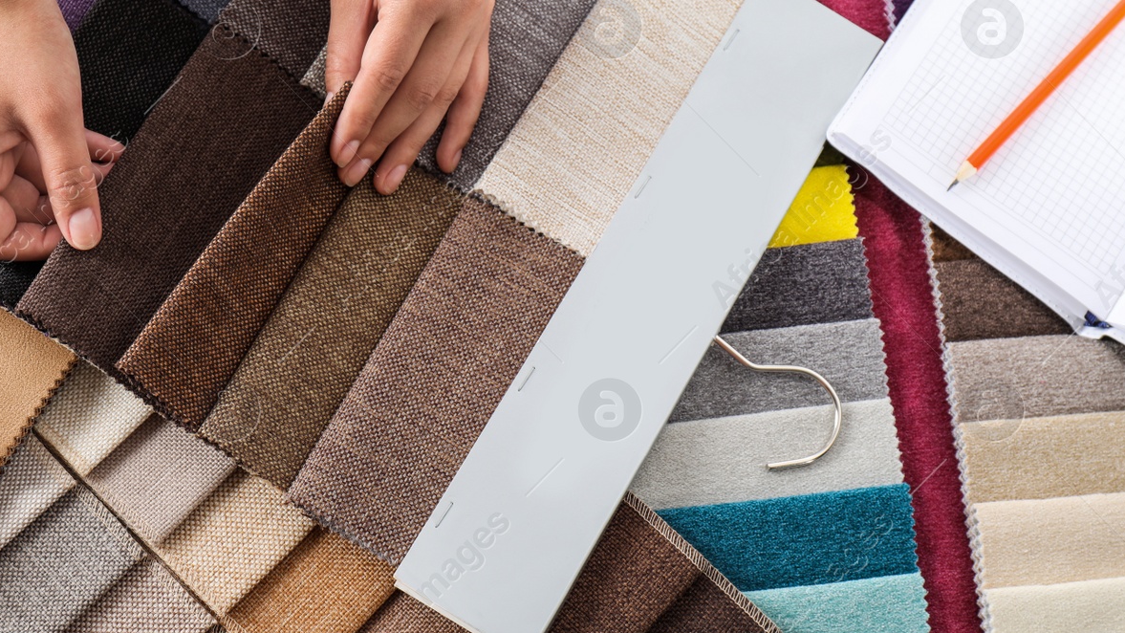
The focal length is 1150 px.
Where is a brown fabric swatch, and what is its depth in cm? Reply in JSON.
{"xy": [435, 380], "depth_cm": 55.3}
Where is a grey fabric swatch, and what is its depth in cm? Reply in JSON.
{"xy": [546, 0], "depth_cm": 60.0}
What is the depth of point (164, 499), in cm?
57.8
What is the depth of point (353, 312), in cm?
55.9
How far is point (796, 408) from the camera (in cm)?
60.9
